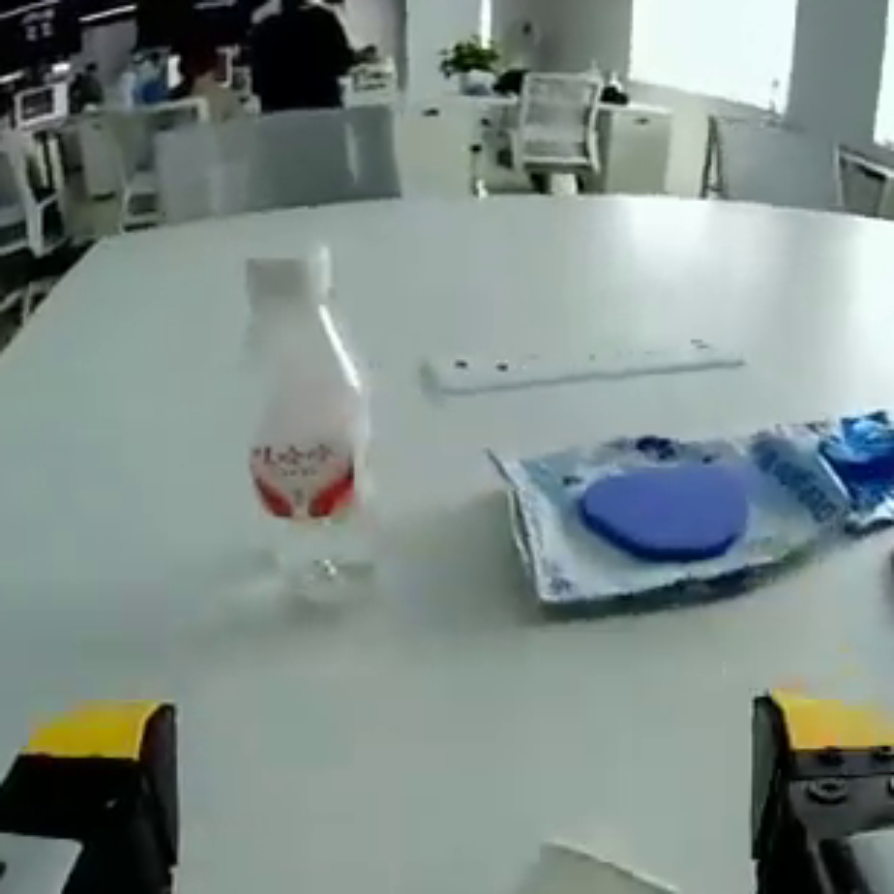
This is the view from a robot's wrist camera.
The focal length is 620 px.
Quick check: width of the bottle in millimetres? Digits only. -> 43
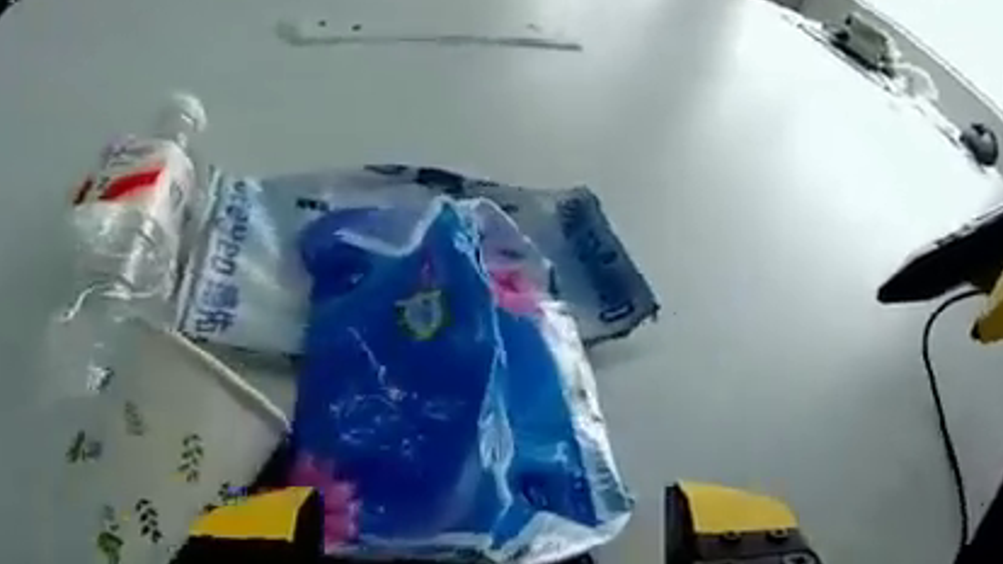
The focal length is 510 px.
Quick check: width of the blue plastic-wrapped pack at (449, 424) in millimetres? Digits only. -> 109
